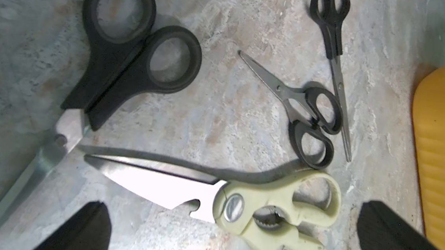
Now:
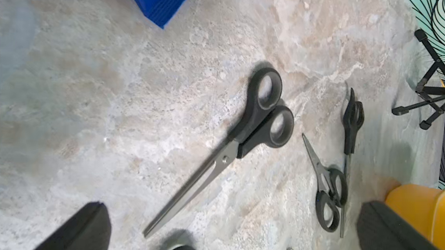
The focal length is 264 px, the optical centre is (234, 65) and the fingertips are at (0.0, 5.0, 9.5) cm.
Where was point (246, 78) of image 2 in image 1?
[71, 4]
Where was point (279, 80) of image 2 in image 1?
out of view
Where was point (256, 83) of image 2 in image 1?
[90, 6]
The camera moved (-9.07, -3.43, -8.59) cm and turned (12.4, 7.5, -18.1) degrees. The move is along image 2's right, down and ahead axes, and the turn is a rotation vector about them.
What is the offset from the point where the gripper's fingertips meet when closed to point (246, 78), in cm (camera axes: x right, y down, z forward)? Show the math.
Same point in image 1: (71, 4)
Lens distortion: small
Corrected for the turn = (71, 4) rotated by (-12.4, -7.5, 18.1) degrees = (49, 4)
Shift in x = 49 − 246 = -197 px
Pixels from centre = 49 − 234 = -185 px
Depth = (focal length × move right − pixels from centre × move ahead) ÷ shift = (264 × (-9.07) − (-185) × (-8.59)) ÷ (-197) = (-2394.48 − 1589.15) ÷ (-197) = -3983.63 ÷ (-197) = 20.2 cm
Right of the camera = (x − centre x) × depth ÷ focal length = (246 − 234) × 20.2 ÷ 264 = 0.9 cm
Down from the camera = (y − centre y) × depth ÷ focal length = (78 − 65) × 20.2 ÷ 264 = 1.0 cm
From the fingertips = (right, down, depth) − fingertips = (0.9, 1.0, 20.2) − (0.0, 5.0, 9.5) = (0.9, -4.0, 10.7) cm
Between the fingers? no
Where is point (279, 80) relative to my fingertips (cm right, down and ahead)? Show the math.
Same point in image 1: out of view, so can't triangulate
Depth by eye ≈ 21.8 cm
Right of the camera = (x − centre x) × depth ÷ focal length = (279 − 234) × 21.8 ÷ 264 = 3.7 cm
Down from the camera = (y − centre y) × depth ÷ focal length = (80 − 65) × 21.8 ÷ 264 = 1.2 cm
From the fingertips = (right, down, depth) − fingertips = (3.7, 1.2, 21.8) − (0.0, 5.0, 9.5) = (3.7, -3.8, 12.3) cm
Between the fingers? no
